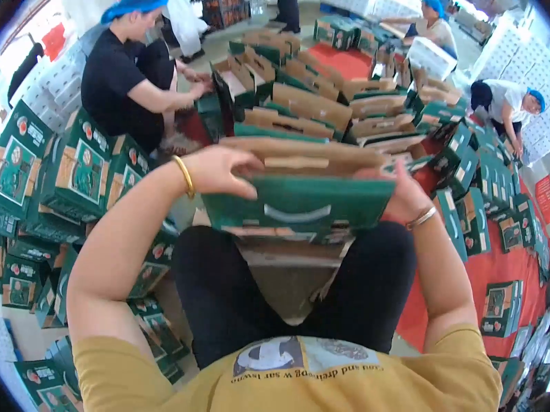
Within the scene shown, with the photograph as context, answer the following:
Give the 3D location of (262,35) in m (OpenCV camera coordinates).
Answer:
(-0.072, -0.910, 0.863)

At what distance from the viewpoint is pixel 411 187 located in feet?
0.974

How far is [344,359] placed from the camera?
20.5 cm

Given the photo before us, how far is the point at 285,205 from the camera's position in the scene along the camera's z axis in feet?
1.152

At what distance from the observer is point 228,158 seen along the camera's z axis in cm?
28.8

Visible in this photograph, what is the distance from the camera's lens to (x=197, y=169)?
27.3cm

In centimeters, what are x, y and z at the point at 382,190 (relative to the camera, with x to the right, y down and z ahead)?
(18.1, -2.7, 32.7)

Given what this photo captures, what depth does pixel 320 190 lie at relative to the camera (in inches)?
13.32

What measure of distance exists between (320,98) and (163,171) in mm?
732

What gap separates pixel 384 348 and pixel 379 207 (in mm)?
337

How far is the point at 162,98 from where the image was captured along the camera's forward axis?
601 millimetres

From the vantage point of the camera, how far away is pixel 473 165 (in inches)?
28.20

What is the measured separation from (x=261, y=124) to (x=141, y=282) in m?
0.666

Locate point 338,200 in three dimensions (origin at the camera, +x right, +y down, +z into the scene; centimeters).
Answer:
(10.6, -0.9, 34.6)

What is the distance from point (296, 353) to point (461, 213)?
1.014 meters

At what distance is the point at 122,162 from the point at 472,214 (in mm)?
1490

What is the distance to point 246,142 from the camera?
0.319 metres

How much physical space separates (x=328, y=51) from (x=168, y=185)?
175.5 centimetres
